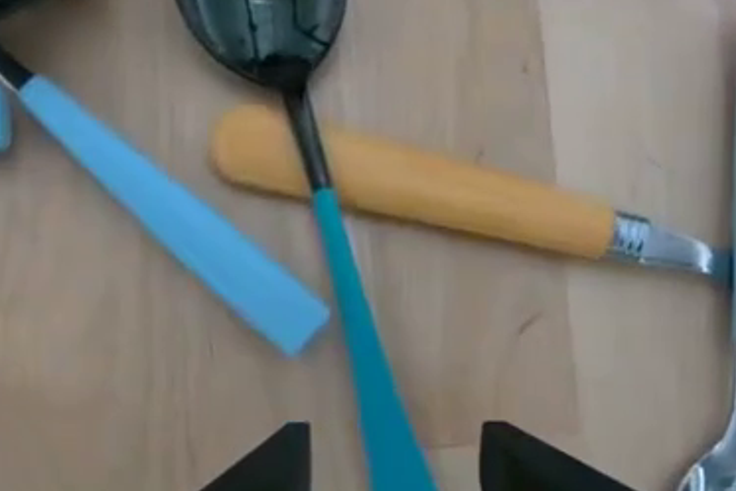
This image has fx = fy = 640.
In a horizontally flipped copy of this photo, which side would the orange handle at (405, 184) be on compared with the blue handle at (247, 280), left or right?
Left.
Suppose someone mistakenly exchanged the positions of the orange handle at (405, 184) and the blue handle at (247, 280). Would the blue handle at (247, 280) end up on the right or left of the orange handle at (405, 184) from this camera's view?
Right.
